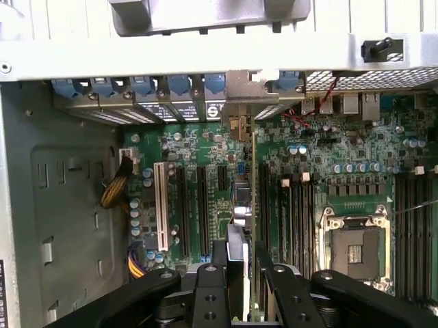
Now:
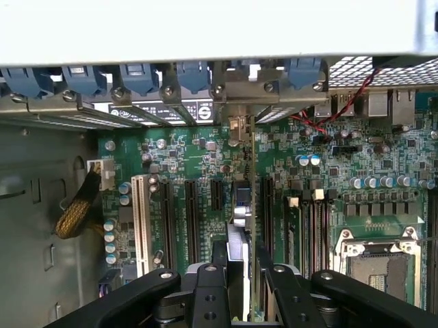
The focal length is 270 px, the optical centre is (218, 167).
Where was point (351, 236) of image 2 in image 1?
[333, 213]
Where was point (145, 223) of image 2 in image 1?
[164, 201]
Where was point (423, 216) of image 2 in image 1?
[391, 196]
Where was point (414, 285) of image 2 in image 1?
[385, 254]
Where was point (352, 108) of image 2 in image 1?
[331, 107]
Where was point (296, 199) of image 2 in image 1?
[287, 180]
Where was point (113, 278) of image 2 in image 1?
[137, 247]
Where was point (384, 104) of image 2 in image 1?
[356, 104]
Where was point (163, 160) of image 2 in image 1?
[178, 150]
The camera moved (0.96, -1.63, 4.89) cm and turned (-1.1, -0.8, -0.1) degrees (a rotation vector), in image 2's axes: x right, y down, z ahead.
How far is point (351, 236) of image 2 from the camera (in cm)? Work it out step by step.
Same point in image 1: (333, 213)
Lens distortion: small
Corrected for the turn = (333, 213) rotated by (1.1, 0.8, 0.1) degrees = (337, 208)
Disparity in y = 208 − 236 = -28 px
Pixels from centre = 208 − 167 = 41 px
Depth = (focal length × move down − pixels from centre × move ahead) / disparity = (270 × (-1.63) − 41 × 4.89) / (-28) = (-440.1 − 200.49) / (-28) = -640.59 / (-28) = 22.9 cm
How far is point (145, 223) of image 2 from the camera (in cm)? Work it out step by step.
Same point in image 1: (164, 201)
Lens distortion: small
Corrected for the turn = (164, 201) rotated by (1.1, 0.8, 0.1) degrees = (168, 196)
Disparity in y = 196 − 223 = -27 px
Pixels from centre = 196 − 167 = 29 px
Depth = (focal length × move down − pixels from centre × move ahead) / disparity = (270 × (-1.63) − 29 × 4.89) / (-27) = (-440.1 − 141.81) / (-27) = -581.91 / (-27) = 21.6 cm
